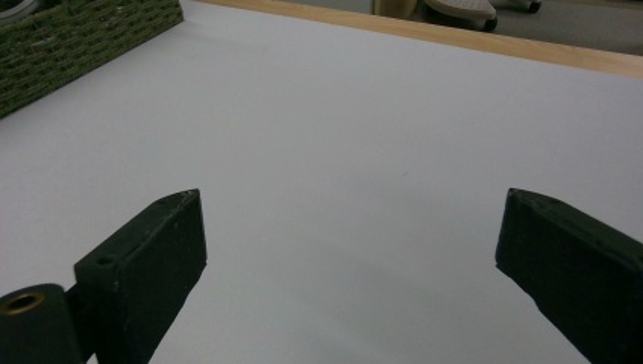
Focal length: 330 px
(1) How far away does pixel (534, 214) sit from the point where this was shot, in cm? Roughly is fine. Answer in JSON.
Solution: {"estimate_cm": 8}
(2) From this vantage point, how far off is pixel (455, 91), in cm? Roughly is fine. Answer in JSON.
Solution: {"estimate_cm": 33}
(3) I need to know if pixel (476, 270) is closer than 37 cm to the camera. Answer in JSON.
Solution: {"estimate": true}
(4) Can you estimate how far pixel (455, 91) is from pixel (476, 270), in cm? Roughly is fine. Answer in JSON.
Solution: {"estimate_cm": 20}
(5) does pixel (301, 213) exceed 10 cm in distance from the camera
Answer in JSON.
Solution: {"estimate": true}
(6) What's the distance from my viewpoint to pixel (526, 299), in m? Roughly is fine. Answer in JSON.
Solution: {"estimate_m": 0.19}
